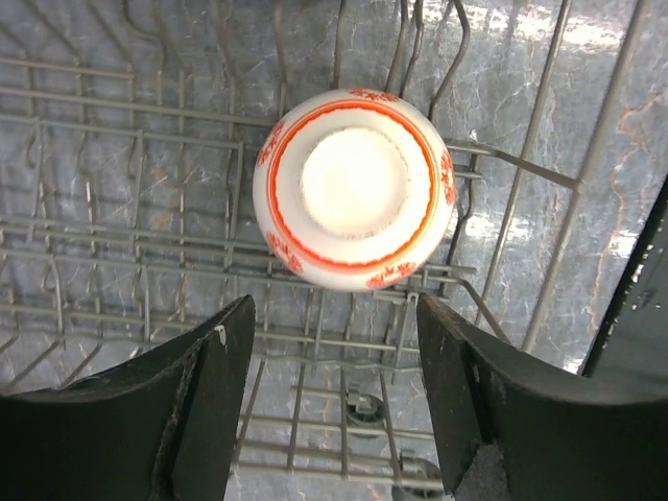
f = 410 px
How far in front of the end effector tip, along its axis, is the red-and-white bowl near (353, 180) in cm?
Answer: 5.5cm or so.
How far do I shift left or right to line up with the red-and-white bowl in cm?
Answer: Looks like 0.8cm to the right.
